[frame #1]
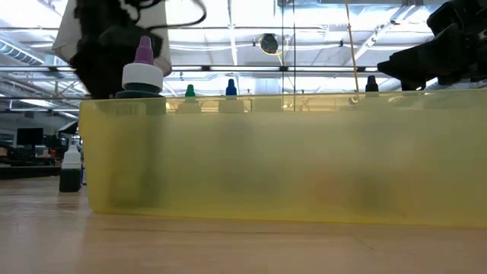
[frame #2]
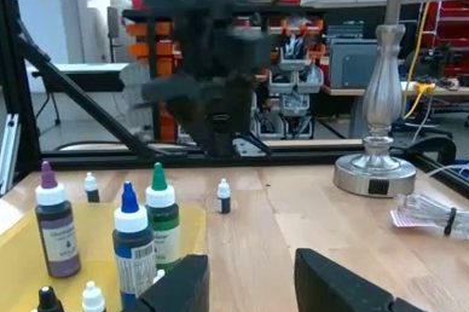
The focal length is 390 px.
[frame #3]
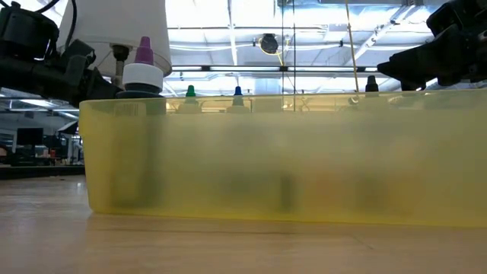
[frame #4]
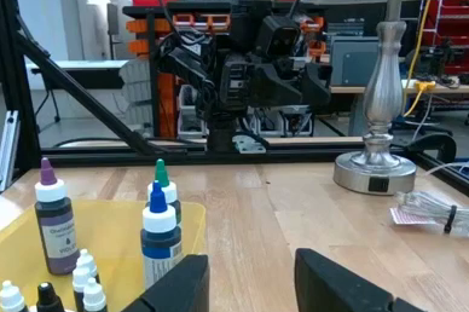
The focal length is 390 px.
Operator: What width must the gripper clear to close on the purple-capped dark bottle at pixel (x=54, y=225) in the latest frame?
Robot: My estimate is 3.3cm.
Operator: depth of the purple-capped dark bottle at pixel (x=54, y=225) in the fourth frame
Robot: Its depth is about 37.8cm.
